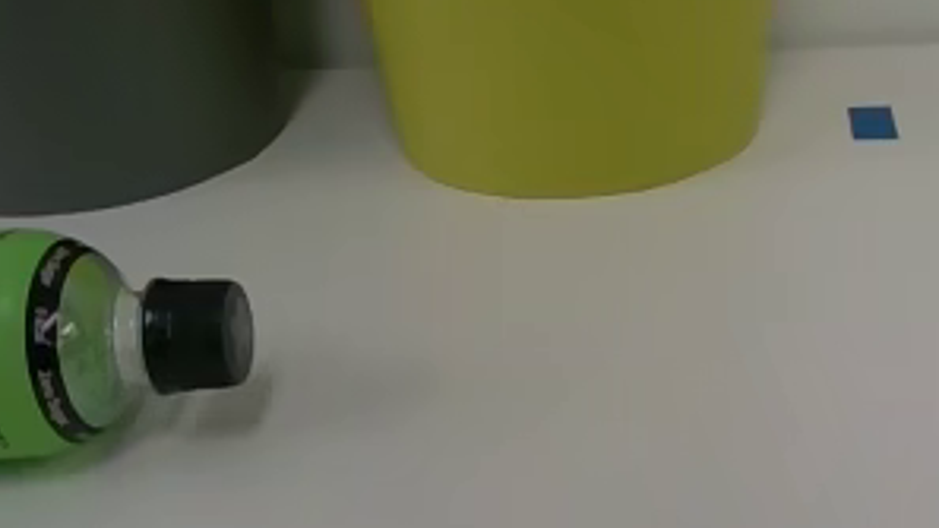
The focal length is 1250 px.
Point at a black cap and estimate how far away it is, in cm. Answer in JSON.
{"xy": [181, 333], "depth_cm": 32.9}
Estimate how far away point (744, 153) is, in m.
0.510
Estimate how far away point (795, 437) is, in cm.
34.2
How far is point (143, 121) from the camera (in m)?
0.488
